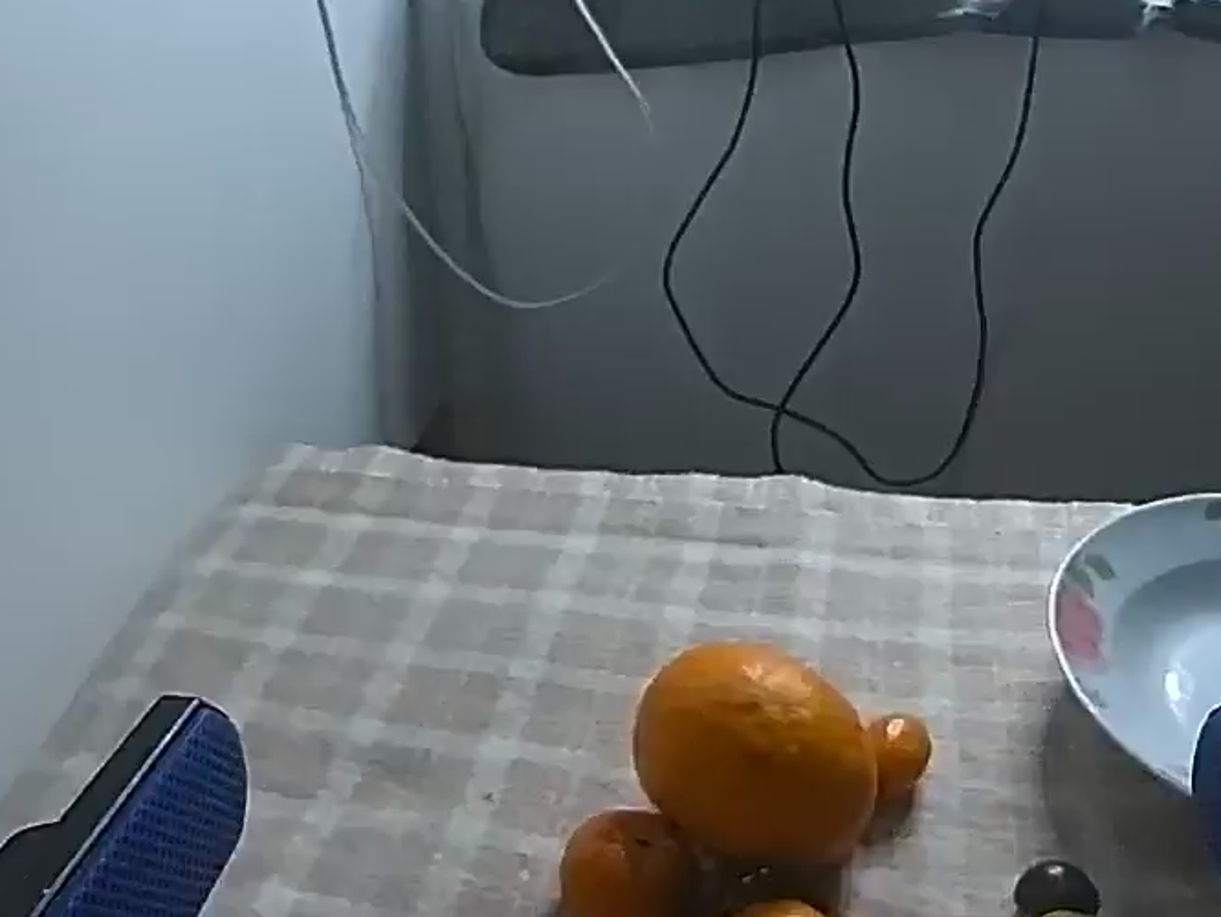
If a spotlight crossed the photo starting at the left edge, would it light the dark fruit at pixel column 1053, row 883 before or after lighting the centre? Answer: After
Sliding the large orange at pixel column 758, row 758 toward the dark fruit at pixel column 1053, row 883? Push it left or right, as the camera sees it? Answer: Right
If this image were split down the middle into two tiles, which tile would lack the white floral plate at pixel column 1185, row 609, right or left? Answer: Left
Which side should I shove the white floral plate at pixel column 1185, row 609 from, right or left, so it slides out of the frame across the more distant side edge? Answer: Right
